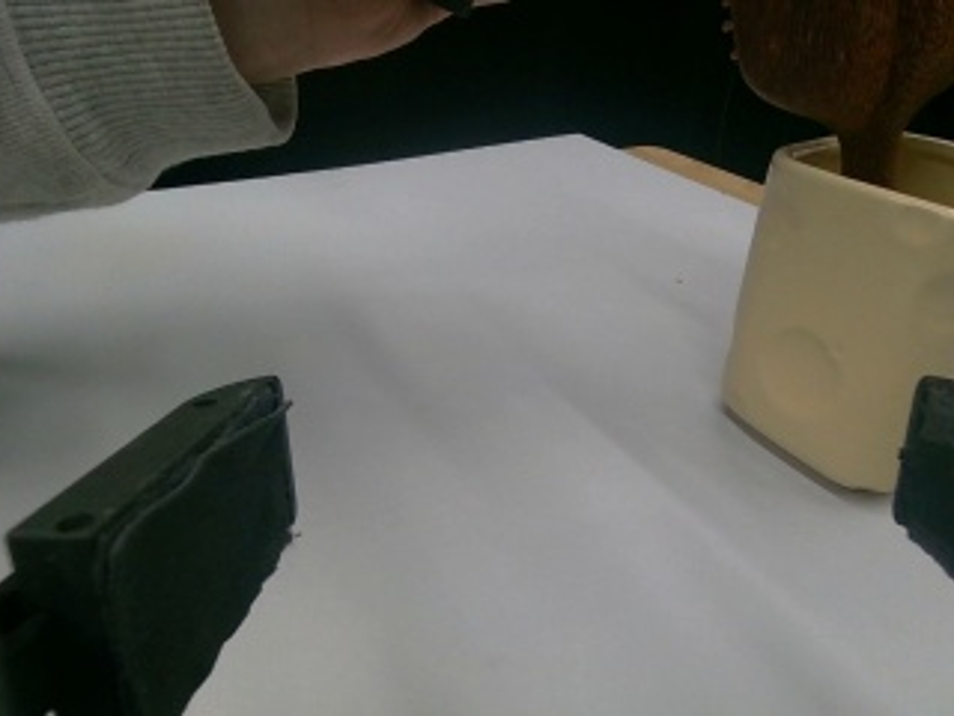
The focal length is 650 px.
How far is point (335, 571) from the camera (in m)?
0.203
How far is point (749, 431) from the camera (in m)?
0.265
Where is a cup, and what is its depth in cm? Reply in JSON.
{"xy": [895, 284], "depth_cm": 18.9}
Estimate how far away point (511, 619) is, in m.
0.190
